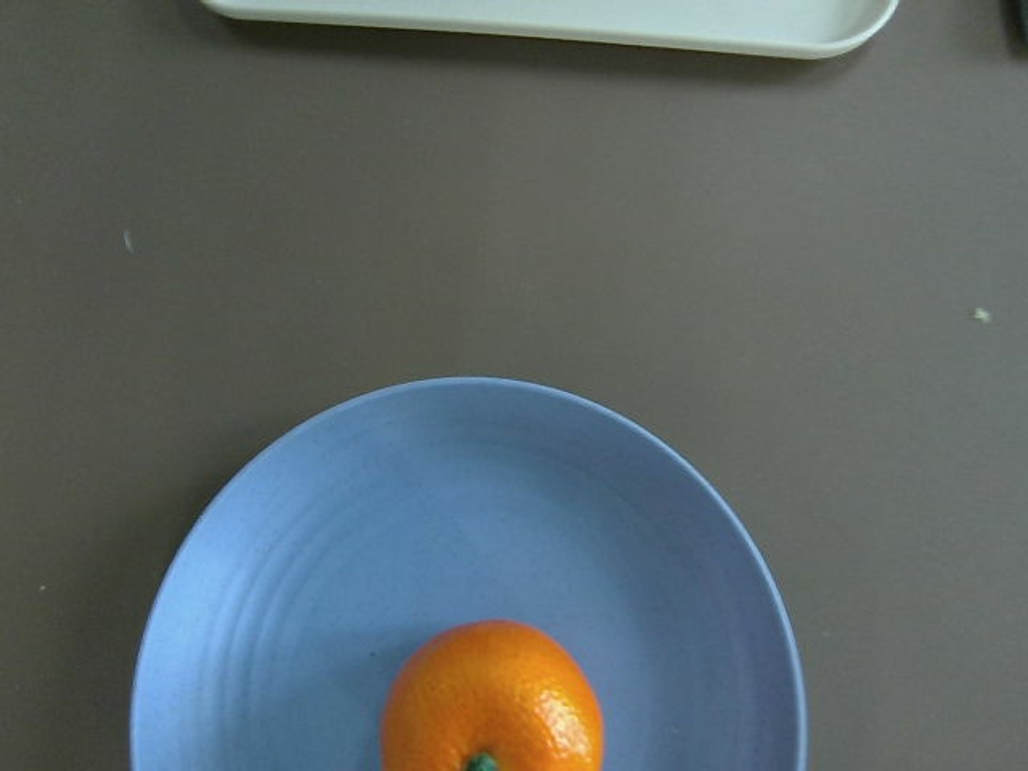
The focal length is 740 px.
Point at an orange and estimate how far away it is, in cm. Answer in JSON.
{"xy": [490, 697], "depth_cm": 22.9}
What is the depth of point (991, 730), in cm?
26.0
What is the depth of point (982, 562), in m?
0.270
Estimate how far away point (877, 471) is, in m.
0.278
